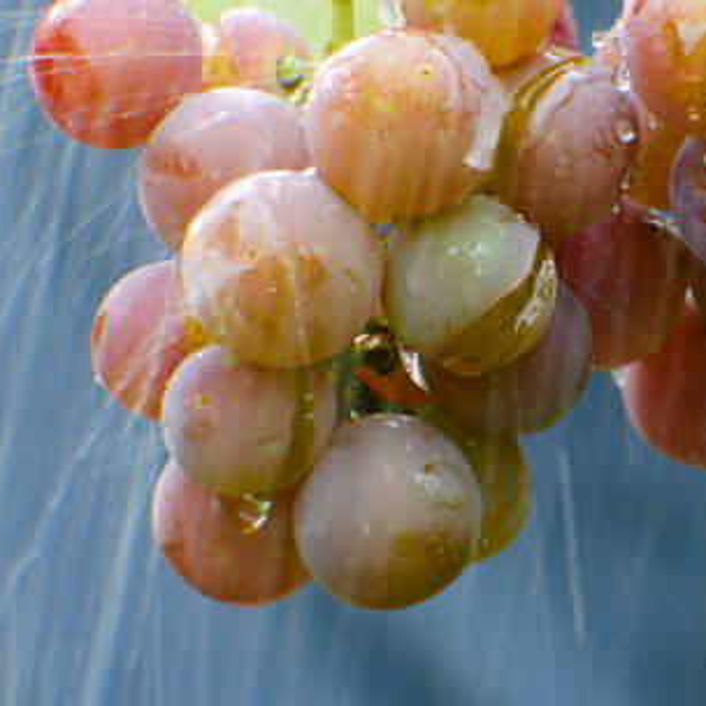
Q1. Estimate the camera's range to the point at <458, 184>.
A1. 0.200 m.

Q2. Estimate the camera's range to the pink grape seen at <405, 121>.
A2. 0.196 m.

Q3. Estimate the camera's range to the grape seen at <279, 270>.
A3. 0.194 m.

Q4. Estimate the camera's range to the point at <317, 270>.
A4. 0.194 m.

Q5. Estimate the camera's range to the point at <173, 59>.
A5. 0.215 m.

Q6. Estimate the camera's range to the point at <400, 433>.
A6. 0.206 m.

